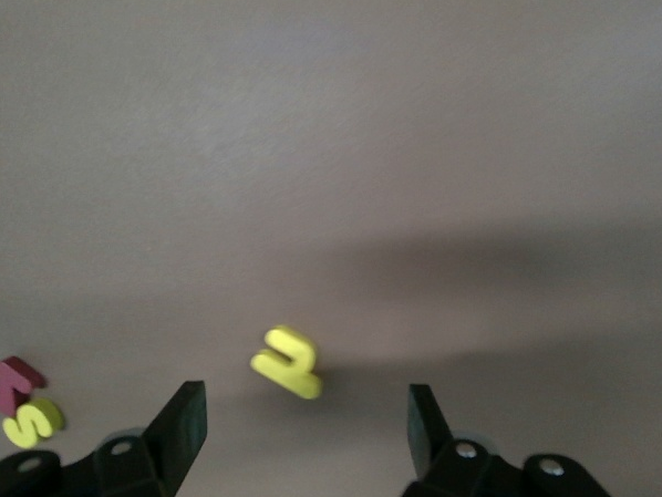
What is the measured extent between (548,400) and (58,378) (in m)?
0.247

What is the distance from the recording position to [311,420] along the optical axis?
214 mm

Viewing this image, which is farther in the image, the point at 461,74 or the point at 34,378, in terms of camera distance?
the point at 34,378

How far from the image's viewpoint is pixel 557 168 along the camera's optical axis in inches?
7.31

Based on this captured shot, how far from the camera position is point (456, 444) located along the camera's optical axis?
112 millimetres

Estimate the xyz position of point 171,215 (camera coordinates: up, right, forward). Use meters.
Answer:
(0.016, -0.077, 0.208)

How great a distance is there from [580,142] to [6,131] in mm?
270

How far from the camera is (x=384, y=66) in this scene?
188 mm

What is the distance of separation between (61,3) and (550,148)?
234mm

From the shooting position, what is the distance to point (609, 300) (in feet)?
0.627

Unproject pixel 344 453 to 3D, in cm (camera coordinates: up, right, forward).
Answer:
(-10.3, 0.7, 21.5)

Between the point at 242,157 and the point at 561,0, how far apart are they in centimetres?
15.4

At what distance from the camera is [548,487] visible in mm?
94

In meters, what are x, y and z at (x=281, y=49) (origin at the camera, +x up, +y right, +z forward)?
(0.090, -0.022, 0.191)

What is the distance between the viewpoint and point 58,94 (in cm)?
20.5

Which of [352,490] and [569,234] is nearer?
[569,234]

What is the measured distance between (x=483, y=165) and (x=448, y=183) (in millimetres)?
17

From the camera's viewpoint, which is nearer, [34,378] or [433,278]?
[433,278]

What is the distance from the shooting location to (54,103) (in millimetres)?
206

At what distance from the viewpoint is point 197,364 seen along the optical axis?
217 mm

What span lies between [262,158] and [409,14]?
0.090 metres
